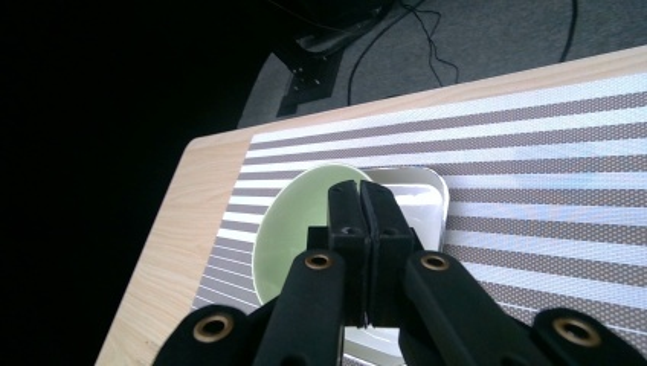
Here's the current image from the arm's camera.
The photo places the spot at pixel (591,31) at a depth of 36.4 inches.
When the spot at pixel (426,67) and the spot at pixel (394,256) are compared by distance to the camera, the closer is the spot at pixel (394,256).
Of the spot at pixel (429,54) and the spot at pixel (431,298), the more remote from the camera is the spot at pixel (429,54).
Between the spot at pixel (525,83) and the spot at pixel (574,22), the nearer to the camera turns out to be the spot at pixel (525,83).
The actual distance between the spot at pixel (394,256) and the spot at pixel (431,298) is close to 0.7 inches.
